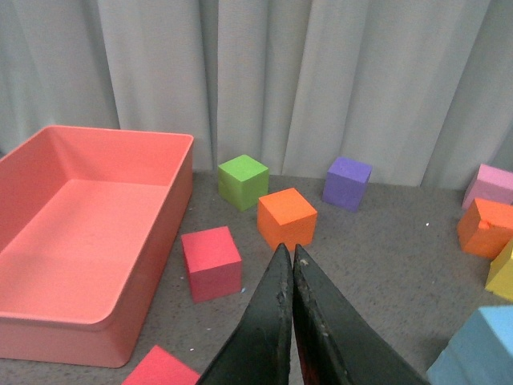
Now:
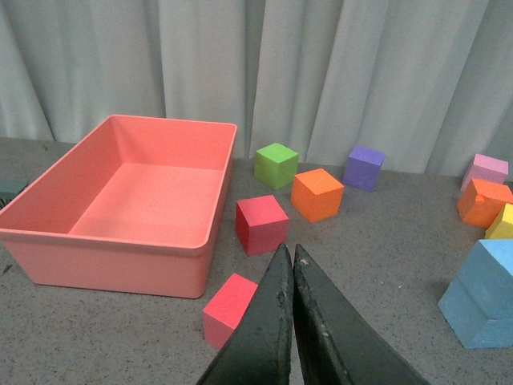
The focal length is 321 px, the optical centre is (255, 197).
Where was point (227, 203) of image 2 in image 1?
[181, 229]
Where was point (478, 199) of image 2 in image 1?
[481, 226]
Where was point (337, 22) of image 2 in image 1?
[310, 9]
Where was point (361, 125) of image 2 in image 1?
[345, 132]
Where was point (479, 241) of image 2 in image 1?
[479, 309]
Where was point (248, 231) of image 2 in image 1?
[190, 277]
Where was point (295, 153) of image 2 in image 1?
[264, 168]
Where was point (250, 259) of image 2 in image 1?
[196, 308]
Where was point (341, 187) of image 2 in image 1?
[314, 213]
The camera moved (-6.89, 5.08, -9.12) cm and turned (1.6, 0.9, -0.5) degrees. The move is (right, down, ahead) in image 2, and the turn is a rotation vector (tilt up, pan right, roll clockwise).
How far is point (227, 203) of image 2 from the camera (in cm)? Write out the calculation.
Same point in image 1: (181, 229)
Lens distortion: small
Corrected for the turn = (181, 229) rotated by (-1.6, -0.9, 0.5) degrees = (175, 238)
Parallax in x = 175 − 227 = -52 px
Pixels from centre = 175 − 255 = -80 px
Depth = (focal length × move right − pixels from centre × move ahead) ÷ parallax = (321 × (-6.89) − (-80) × (-9.12)) ÷ (-52) = (-2211.69 − 729.6) ÷ (-52) = -2941.29 ÷ (-52) = 56.6 cm
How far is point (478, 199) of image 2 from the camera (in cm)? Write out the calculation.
Same point in image 1: (481, 226)
Lens distortion: small
Corrected for the turn = (481, 226) rotated by (-1.6, -0.9, 0.5) degrees = (474, 237)
Parallax in y = 237 − 199 = 38 px
Pixels from centre = 237 − 197 = 40 px
Depth = (focal length × move down − pixels from centre × move ahead) ÷ parallax = (321 × 5.08 − 40 × (-9.12)) ÷ 38 = (1630.68 − (-364.8)) ÷ 38 = 1995.48 ÷ 38 = 52.5 cm
